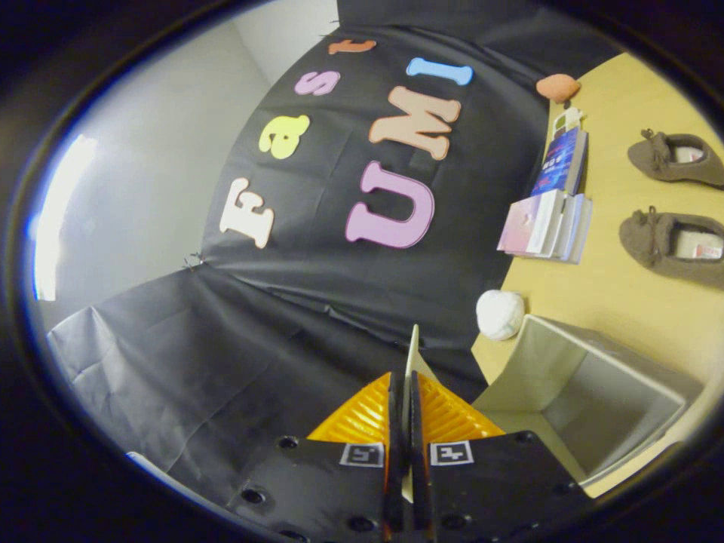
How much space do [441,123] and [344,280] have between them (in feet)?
2.67

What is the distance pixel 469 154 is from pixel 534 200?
0.43 meters

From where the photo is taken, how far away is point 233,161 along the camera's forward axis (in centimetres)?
99.6

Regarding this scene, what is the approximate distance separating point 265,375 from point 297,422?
171 mm

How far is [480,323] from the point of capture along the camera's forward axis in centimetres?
57.7

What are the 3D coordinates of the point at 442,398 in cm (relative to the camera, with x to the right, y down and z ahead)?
(3.7, 7.2, 10.1)

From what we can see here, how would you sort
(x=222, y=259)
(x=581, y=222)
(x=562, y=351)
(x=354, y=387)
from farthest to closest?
(x=222, y=259), (x=354, y=387), (x=581, y=222), (x=562, y=351)

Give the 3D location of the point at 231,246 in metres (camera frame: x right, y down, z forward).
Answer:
(-0.642, -0.143, 1.082)

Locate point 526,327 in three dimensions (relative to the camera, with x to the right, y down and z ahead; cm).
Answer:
(21.4, 8.5, 26.5)

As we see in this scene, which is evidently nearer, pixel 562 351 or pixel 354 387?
pixel 562 351

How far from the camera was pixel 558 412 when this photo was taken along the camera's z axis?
0.772 ft

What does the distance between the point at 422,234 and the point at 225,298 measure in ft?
2.63

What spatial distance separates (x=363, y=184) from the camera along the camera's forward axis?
88.2cm

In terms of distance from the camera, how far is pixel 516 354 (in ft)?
0.90

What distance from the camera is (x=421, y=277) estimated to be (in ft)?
2.96

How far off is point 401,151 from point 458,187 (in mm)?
268

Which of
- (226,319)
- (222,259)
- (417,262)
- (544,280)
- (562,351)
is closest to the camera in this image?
(562,351)

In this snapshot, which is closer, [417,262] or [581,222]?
[581,222]

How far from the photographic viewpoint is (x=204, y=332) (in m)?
0.65

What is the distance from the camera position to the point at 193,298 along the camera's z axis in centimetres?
79.2

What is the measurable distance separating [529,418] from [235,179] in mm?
1402

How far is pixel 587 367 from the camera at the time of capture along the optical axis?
226 millimetres

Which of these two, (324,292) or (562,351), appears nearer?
(562,351)
